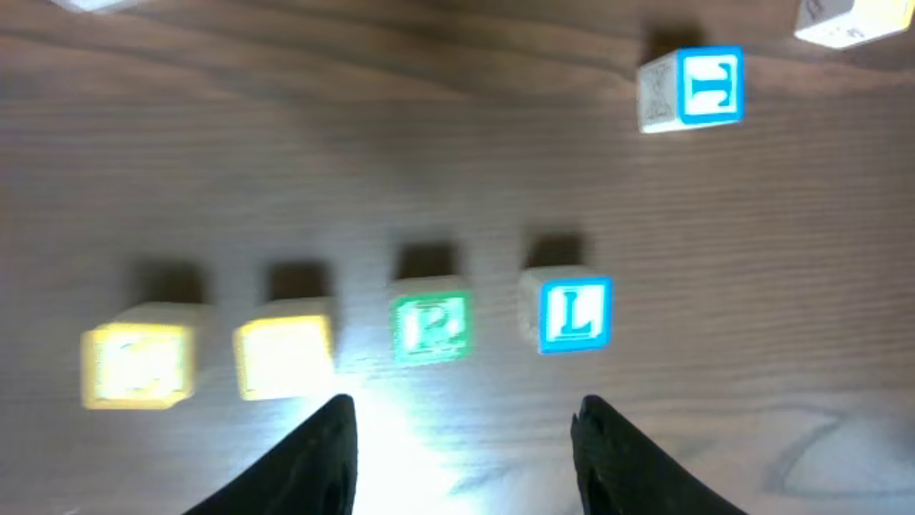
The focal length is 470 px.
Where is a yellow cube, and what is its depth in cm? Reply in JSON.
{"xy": [283, 348], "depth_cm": 17.5}
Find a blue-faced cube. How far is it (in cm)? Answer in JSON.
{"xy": [691, 80], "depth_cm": 18.4}
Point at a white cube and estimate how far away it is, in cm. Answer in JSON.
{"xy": [839, 23], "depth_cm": 21.1}
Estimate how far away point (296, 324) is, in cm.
17.4
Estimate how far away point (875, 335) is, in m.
0.259
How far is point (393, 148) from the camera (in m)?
0.200
